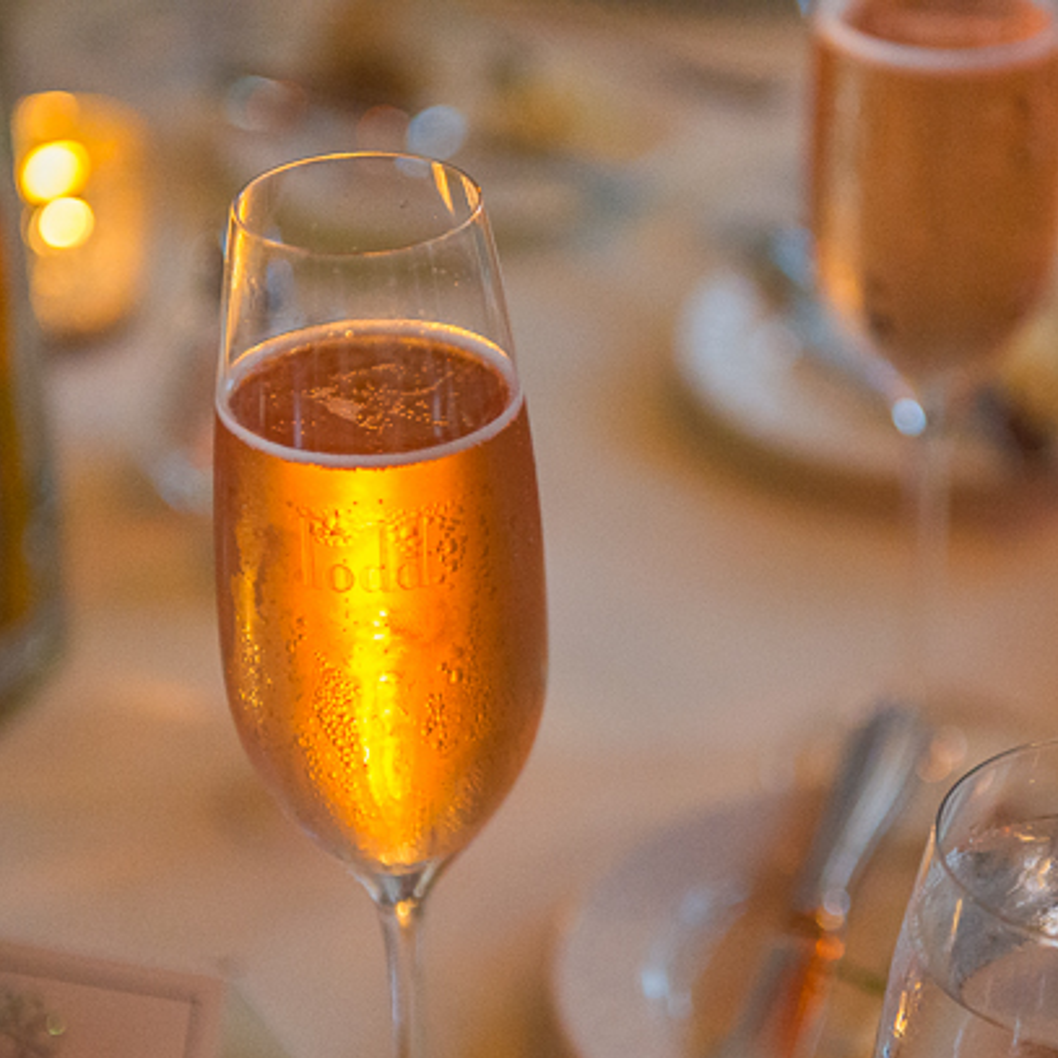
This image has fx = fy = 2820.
The silver knife at column 799, row 952 is at a depth of 676 millimetres.
Between the silver knife at column 799, row 952 and the white plate at column 1048, row 367, the distance is 276 millimetres.
The camera sees the amber liquid at column 380, row 583 at a depth of 552 millimetres.
A string stretched from the amber liquid at column 380, row 583 to the lit candle at column 81, row 209 would measure 403 millimetres.
Between the surface at column 541, row 232 and the surface at column 674, row 593, the distance is 213 millimetres.
The lit candle at column 81, row 209 lies at roughly 909 millimetres from the camera.
